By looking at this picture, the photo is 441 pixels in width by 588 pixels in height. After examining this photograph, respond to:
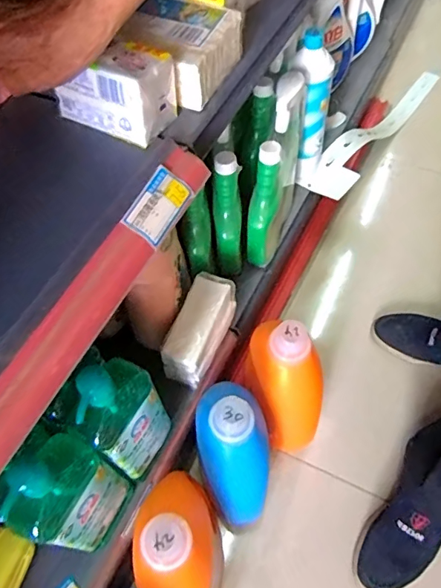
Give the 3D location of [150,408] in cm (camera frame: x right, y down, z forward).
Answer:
(-8.1, 13.3, 54.4)

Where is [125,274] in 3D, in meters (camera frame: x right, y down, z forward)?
(-0.082, -0.017, 0.405)

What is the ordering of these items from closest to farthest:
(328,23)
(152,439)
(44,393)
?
(44,393)
(152,439)
(328,23)

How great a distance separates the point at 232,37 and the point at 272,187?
0.251m

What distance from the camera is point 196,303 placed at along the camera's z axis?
0.671m

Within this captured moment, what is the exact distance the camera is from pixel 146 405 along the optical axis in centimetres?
53.0

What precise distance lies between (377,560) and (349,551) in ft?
0.253

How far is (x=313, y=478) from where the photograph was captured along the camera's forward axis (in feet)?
2.665

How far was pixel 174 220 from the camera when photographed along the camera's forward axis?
0.435 metres

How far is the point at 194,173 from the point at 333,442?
0.593 m

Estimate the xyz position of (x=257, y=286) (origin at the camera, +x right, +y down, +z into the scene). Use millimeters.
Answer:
(65, -14, 823)

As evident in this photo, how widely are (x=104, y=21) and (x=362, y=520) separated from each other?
0.790m

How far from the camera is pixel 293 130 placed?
735 millimetres

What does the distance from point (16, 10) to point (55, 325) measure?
0.244m

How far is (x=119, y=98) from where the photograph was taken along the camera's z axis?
16.85 inches

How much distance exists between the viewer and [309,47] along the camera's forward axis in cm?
73.0

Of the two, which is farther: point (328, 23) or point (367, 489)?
point (328, 23)

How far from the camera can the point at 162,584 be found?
0.523 m

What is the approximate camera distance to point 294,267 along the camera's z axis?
1.019m

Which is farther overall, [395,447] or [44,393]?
[395,447]

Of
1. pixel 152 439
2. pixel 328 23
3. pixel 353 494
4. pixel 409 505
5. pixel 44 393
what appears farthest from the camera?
pixel 328 23

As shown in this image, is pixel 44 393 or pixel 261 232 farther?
pixel 261 232

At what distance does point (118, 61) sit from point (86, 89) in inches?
1.59
